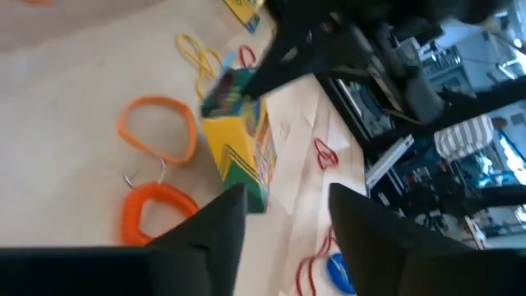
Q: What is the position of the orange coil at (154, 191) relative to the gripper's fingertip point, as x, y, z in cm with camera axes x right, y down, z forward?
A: (-8.3, 0.8, 6.4)
